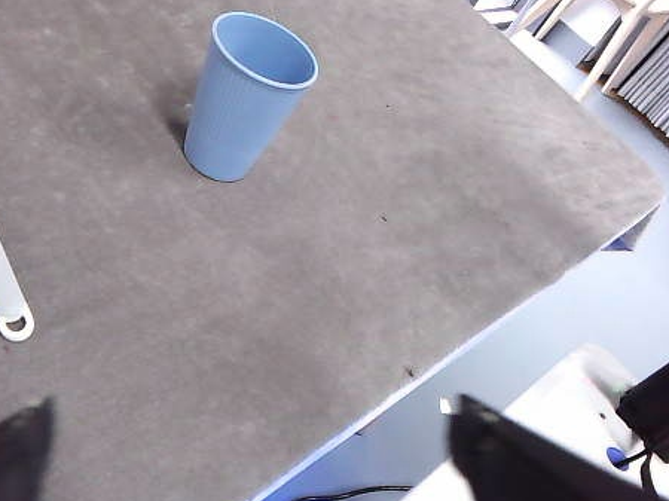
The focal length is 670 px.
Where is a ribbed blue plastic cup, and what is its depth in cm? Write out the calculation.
Pixel: (241, 119)
Edge pixels: (232, 180), (271, 22)
Apparent size = √((271 - 232)² + (180 - 22)²) = 163 px
Physical size ≈ 12.3 cm
Distance = focal length · physical size / apparent size = 670 · 12.3 / 163 = 50.6 cm
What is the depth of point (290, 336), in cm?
47.0
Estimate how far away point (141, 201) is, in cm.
49.2
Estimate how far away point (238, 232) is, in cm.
51.3
